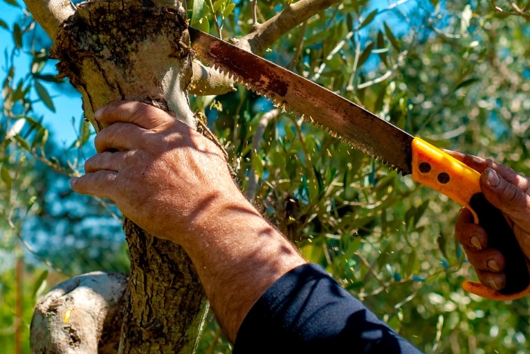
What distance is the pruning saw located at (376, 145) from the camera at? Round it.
Estimated at 85 cm.
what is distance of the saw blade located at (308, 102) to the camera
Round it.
85 cm or so.
